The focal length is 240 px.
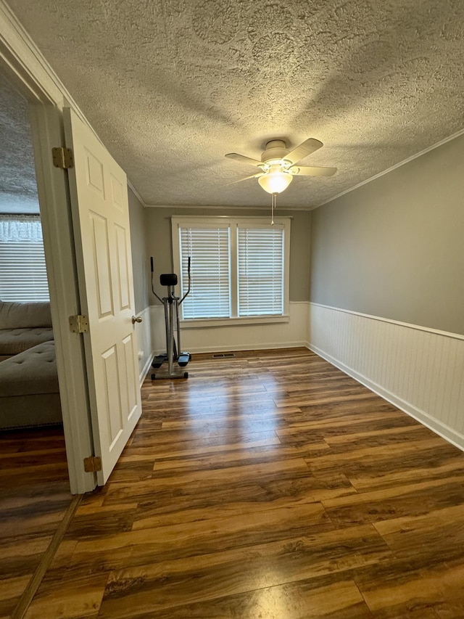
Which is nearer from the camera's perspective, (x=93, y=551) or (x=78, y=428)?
(x=93, y=551)

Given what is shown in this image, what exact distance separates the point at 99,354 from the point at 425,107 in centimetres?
263

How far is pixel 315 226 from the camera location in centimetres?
409

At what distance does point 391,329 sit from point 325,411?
3.61 ft

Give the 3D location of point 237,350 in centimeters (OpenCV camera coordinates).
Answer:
(9, 72, 425)

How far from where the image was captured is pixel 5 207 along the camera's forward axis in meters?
3.65

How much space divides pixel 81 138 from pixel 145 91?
475 millimetres

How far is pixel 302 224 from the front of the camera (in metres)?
4.20

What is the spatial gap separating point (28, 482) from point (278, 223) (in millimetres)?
4140

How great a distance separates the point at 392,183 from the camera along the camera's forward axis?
2516mm

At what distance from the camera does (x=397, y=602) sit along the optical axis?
1.01 metres

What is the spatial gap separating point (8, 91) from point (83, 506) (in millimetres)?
2439

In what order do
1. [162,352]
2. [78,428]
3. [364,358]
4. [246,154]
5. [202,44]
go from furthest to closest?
[162,352]
[364,358]
[246,154]
[78,428]
[202,44]

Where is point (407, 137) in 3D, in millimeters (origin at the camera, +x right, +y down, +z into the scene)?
(1408, -1382, 1966)

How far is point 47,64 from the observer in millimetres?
1226

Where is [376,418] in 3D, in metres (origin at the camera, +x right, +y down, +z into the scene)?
(1.36, 1.02, 2.30)

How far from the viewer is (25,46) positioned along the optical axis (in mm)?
1085

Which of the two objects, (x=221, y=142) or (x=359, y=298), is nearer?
(x=221, y=142)

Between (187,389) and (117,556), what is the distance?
1.74m

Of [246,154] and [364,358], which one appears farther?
[364,358]

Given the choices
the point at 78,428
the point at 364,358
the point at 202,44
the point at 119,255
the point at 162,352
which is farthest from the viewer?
the point at 162,352

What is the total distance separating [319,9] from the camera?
994mm

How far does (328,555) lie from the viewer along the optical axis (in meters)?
1.18
